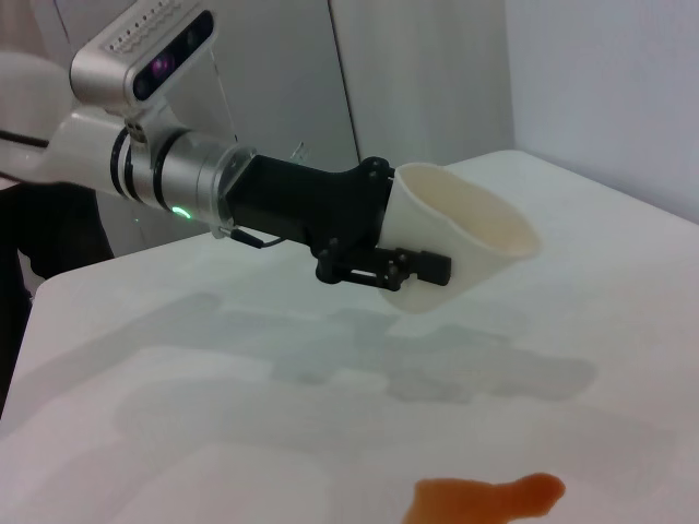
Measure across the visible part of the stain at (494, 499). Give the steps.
Actual size ~ 8.1 cm
Edges: (411, 504), (561, 496)
Size in the image = sqrt((561 - 411)**2 + (504 - 496)**2) = 150 px
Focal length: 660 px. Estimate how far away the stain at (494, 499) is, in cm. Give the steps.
Depth = focal length * actual size / size in the image = 660 * 8.1 / 150 = 35.6 cm
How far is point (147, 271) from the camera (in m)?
0.706
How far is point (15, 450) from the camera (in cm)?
46.8
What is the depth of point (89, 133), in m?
0.407
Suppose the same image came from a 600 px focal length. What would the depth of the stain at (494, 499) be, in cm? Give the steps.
Depth = focal length * actual size / size in the image = 600 * 8.1 / 150 = 32.4 cm
